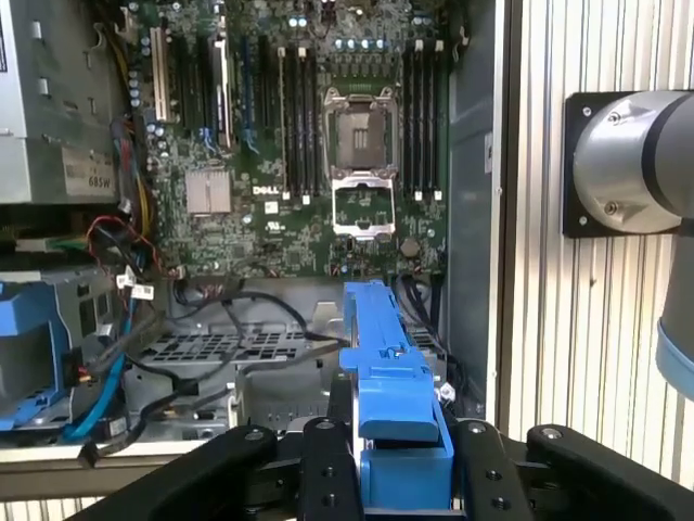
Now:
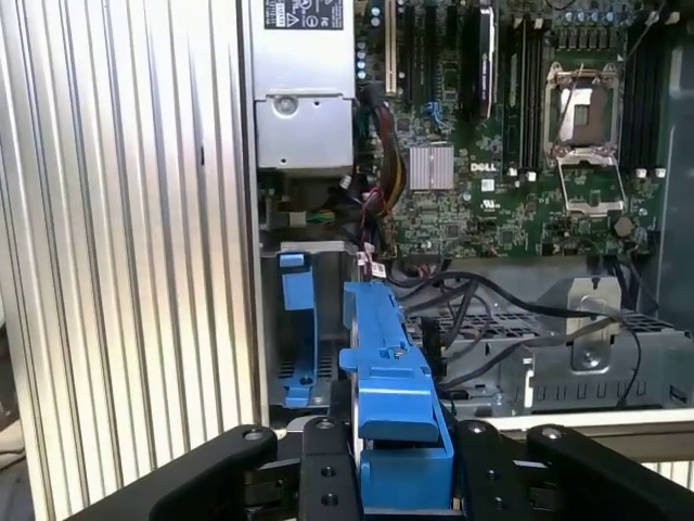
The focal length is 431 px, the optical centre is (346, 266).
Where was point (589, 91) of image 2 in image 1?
[366, 116]
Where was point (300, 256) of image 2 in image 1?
[1, 286]
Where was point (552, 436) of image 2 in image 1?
on the gripper
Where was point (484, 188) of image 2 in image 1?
[267, 210]
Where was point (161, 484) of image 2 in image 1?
on the gripper
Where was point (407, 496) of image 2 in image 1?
moved
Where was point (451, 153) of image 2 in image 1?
[229, 177]
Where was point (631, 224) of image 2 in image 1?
[417, 245]
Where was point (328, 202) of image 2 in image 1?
[83, 228]
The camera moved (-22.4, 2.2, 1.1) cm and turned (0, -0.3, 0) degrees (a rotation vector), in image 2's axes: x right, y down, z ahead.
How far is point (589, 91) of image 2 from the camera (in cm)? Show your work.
Same point in image 1: (366, 116)
Lens distortion: small
Corrected for the turn = (366, 116) rotated by (0, 0.3, 0) degrees = (368, 116)
Disparity in x = 368 - 589 = -221 px
Pixels from centre = 368 - 346 = 22 px
Depth = (focal length * move right - pixels from centre * move ahead) / disparity = (431 * (-22.4) - 22 * 1.1) / (-221) = (-9654.4 - 24.2) / (-221) = -9678.6 / (-221) = 43.8 cm
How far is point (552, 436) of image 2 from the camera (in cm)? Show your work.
Same point in image 1: it moves with the camera, so can't triangulate
Estimated depth ≈ 10.7 cm
